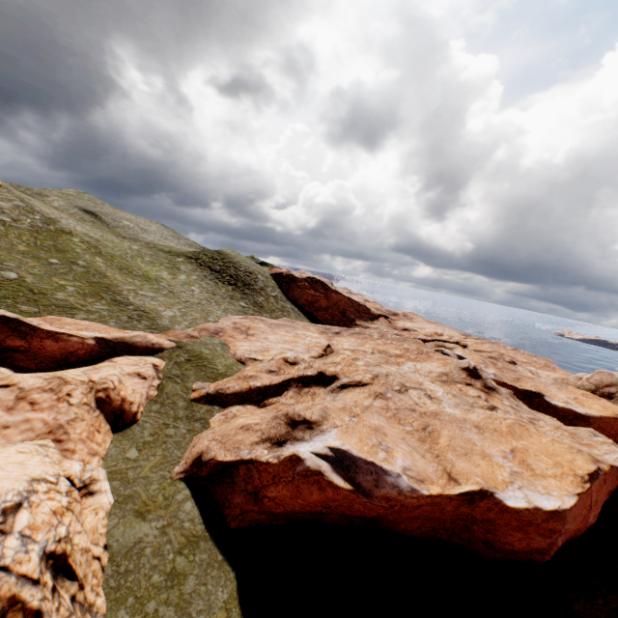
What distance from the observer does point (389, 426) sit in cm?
2316

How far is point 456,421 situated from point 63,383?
2854cm

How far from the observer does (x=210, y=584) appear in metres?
14.5

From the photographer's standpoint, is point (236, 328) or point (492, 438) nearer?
point (492, 438)

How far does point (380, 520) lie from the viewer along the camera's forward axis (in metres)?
19.5

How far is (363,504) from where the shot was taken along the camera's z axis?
56.1 feet

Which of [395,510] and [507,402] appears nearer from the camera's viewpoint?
[395,510]

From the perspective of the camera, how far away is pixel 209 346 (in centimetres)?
3209

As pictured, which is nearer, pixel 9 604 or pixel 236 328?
pixel 9 604

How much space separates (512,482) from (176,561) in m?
20.0

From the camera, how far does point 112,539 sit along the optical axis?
14.7 m

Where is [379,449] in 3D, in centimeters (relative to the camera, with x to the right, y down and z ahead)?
(433, 869, 1911)

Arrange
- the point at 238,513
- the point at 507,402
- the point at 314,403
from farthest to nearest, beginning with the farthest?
the point at 507,402
the point at 314,403
the point at 238,513

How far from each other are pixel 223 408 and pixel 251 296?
95.0 feet

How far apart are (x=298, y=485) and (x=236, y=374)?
14.5 meters

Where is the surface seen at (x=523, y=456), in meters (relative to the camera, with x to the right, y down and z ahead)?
(15.32, 10.50, 22.03)

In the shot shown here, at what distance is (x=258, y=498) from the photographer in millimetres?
17453

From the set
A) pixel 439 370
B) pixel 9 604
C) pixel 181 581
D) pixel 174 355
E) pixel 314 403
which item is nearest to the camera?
pixel 9 604

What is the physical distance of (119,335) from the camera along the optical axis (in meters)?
25.7

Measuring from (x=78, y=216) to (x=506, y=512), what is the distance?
78.9 m

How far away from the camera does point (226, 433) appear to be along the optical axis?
20.6 metres

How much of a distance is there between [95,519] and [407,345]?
42437 millimetres

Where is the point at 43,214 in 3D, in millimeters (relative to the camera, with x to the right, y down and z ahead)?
(-37181, -13206, 43344)
